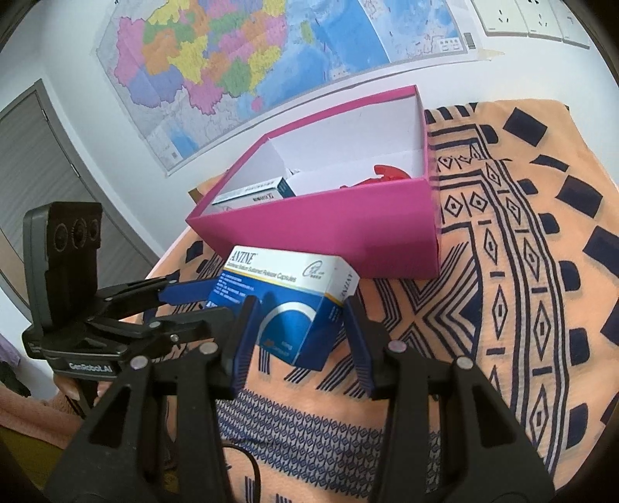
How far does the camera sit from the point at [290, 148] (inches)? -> 16.8 inches
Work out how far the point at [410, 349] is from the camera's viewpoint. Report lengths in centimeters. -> 7.1 centimeters
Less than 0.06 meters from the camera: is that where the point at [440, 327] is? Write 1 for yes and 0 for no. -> 0
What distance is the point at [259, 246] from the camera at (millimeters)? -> 260 millimeters
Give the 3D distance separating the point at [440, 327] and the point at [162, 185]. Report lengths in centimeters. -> 98.0 centimeters
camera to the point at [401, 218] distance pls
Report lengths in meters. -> 0.151 meters
